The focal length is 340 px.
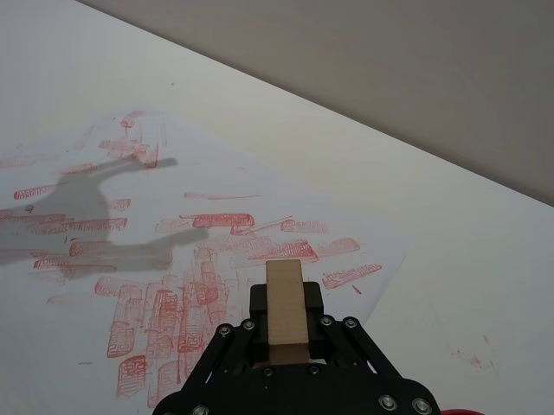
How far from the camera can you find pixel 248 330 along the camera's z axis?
141mm

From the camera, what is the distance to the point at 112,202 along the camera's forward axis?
9.45 inches

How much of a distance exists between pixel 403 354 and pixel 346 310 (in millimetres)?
37

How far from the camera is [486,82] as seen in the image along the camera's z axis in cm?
28.6

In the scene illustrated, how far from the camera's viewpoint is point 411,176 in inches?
11.55

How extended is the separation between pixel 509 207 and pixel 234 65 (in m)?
0.349

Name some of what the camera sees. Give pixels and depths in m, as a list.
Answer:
- stamp (286,314): 0.147 m
- paper (95,202): 0.239 m
- printed sheet (286,187): 0.269 m

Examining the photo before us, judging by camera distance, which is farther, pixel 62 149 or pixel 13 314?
pixel 62 149

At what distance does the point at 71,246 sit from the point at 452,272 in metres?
0.245

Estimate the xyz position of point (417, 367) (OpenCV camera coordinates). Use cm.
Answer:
(7.3, 8.4, 17.7)

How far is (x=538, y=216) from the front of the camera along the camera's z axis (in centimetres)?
26.9

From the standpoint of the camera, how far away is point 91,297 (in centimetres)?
18.6

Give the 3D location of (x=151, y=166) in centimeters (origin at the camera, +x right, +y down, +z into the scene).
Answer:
(-10.2, -3.3, 27.3)

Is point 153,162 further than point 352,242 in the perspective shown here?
Yes

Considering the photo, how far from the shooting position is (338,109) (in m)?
0.378

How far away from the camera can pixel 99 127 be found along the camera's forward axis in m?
0.307

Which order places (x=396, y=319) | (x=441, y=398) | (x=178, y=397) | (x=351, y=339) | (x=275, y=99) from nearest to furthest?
(x=178, y=397) → (x=351, y=339) → (x=441, y=398) → (x=396, y=319) → (x=275, y=99)

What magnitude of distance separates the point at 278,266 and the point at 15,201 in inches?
7.87
